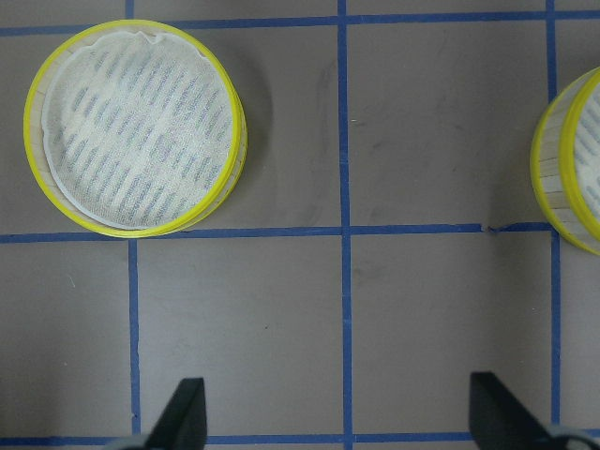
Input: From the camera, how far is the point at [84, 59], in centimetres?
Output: Roughly 45.4 cm from the viewpoint.
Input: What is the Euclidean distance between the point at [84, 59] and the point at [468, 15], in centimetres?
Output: Roughly 42.1 cm.
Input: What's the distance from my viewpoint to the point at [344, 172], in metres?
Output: 0.492 m, roughly.
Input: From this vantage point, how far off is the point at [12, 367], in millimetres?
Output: 500 mm.
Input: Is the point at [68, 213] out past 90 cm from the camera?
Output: no
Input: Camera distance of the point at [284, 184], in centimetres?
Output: Estimated at 49.3 cm.
